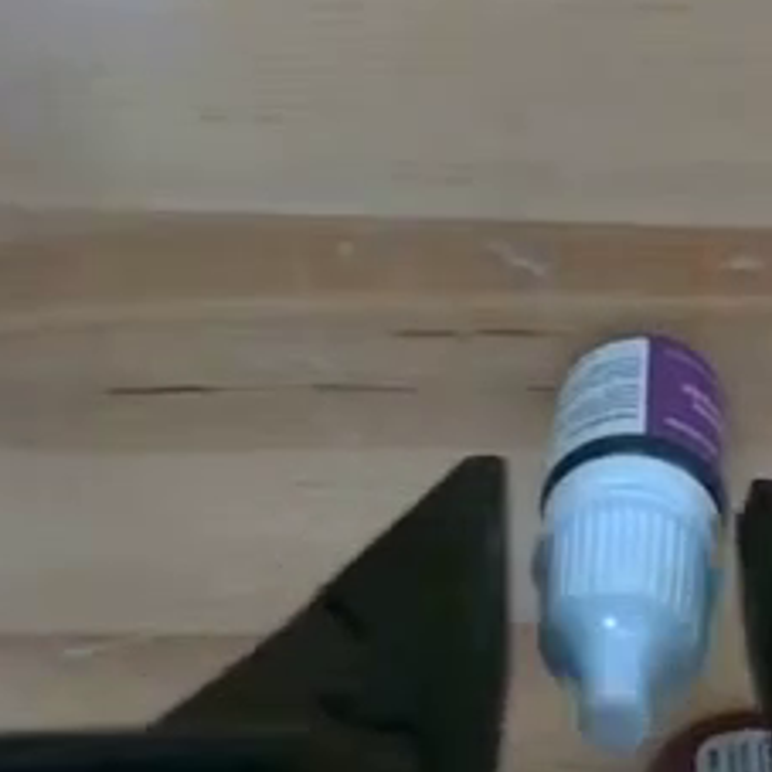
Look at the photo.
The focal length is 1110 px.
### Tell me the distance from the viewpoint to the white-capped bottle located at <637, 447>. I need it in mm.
106 millimeters

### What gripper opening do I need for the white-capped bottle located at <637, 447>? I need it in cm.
1.6 centimeters

